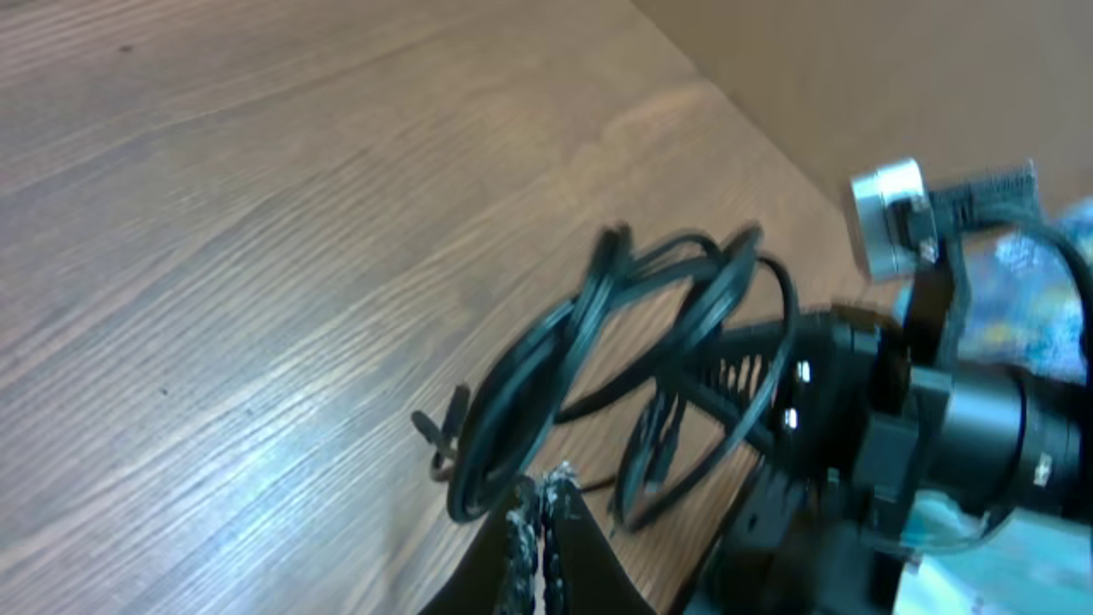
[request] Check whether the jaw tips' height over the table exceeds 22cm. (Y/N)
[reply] Y.
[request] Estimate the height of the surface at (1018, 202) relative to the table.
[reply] 36.0cm.
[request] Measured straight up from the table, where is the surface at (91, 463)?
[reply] 0.0cm.
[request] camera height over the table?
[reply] 44.9cm.
